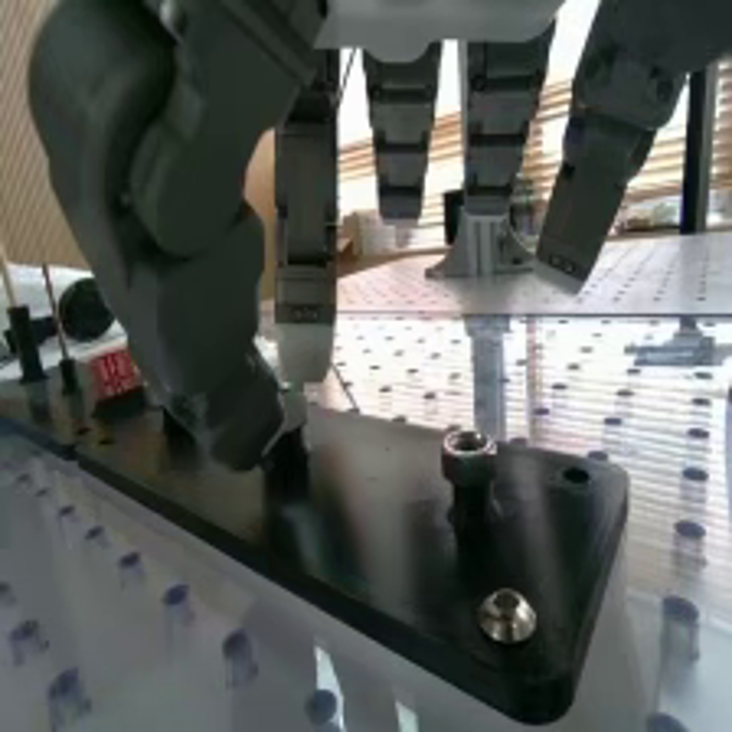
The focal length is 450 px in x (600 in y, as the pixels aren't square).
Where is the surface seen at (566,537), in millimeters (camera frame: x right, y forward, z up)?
(44, 100, -29)

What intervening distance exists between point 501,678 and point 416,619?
0.059 feet

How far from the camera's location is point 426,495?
0.12m

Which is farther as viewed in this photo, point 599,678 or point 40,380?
point 40,380

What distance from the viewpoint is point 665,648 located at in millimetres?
83

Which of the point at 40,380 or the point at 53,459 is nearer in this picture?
the point at 53,459

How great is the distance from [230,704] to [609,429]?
137 millimetres

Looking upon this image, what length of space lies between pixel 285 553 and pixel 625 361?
0.18 meters

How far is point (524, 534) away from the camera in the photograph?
0.10 metres

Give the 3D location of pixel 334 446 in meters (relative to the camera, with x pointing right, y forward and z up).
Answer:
(-0.012, 0.154, -0.021)

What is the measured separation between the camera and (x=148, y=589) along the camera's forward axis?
118 mm

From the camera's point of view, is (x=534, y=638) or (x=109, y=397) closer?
(x=534, y=638)

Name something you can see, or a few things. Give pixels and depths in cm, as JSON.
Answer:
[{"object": "larger nut", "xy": [472, 465], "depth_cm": 10.4}, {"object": "black plate", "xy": [344, 531], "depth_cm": 11.3}]

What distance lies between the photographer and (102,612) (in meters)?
0.11

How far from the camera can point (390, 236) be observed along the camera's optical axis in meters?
3.08

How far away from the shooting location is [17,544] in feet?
0.49

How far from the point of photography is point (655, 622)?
88 mm
